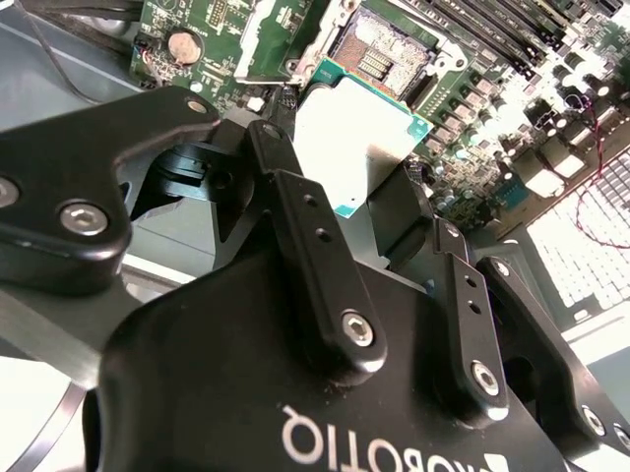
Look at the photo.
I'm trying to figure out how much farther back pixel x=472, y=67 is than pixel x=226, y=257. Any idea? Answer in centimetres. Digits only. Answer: 14.3
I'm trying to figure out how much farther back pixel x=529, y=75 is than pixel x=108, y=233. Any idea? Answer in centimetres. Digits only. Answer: 17.8
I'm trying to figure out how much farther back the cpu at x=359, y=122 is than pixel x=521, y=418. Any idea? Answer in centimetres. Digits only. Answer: 5.7
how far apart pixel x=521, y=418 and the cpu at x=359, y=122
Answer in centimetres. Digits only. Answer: 10.4
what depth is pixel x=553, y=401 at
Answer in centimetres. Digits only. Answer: 9.8
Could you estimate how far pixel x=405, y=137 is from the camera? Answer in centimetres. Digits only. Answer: 14.9
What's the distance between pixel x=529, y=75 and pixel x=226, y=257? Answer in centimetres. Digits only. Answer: 23.3
